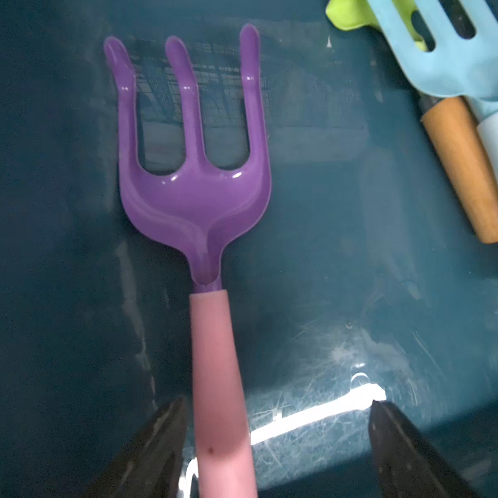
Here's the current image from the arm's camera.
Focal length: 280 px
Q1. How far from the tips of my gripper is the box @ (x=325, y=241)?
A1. The gap is 3.3 inches.

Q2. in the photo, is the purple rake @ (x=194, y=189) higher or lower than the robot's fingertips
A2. In the photo, the purple rake @ (x=194, y=189) appears higher than the robot's fingertips.

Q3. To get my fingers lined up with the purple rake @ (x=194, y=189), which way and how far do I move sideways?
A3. 1.5 inches to the left or so.

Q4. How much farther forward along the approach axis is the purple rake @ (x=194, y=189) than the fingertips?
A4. The purple rake @ (x=194, y=189) is 2.7 inches ahead.

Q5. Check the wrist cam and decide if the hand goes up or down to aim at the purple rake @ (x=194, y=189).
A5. Go up to aim at the purple rake @ (x=194, y=189).

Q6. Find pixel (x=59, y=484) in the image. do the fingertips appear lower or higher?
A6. In the image, the fingertips appear higher than pixel (x=59, y=484).

